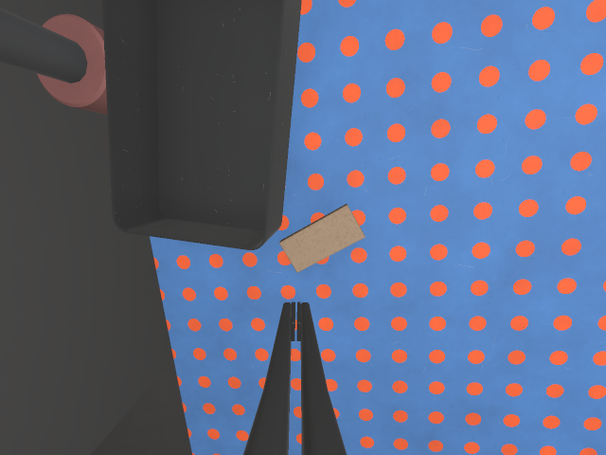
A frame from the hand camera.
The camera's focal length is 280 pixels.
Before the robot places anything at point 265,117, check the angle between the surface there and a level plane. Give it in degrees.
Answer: 0
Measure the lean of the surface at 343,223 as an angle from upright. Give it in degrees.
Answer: 90
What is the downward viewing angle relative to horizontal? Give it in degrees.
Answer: 76
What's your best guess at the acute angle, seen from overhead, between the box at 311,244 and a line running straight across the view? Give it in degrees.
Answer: 31
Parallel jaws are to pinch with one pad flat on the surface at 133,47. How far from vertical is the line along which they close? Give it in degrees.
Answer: 90
